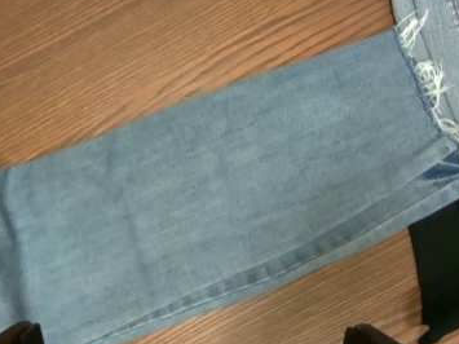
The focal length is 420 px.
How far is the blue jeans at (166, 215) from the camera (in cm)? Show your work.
Physical size ~ 18.9 cm
Endpoints: (128, 126), (207, 311)
Size in the image = sqrt((207 - 128)**2 + (311 - 126)**2) = 201 px
Distance from the camera = focal length * physical size / size in the image = 420 * 18.9 / 201 = 39.5 cm
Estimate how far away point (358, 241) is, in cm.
36.8
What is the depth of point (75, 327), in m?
0.400
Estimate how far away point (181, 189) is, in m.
0.393
